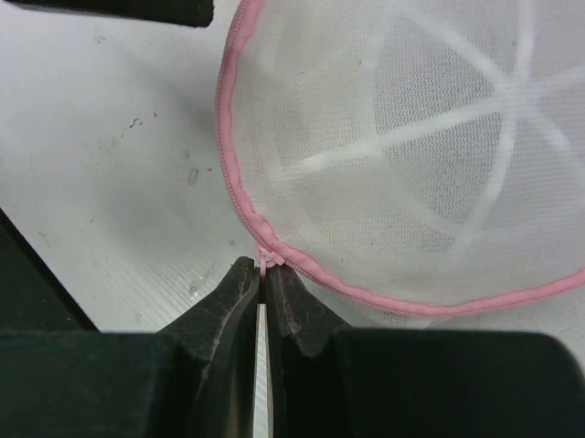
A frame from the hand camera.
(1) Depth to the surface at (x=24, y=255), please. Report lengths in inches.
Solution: 10.0 in
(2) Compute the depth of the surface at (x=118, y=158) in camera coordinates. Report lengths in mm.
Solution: 263 mm
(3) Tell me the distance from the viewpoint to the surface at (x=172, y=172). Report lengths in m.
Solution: 0.255 m
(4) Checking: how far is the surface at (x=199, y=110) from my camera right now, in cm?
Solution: 26.4 cm
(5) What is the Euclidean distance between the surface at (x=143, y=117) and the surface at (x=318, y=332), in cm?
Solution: 23.6 cm
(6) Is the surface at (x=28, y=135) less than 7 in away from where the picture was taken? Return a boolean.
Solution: false
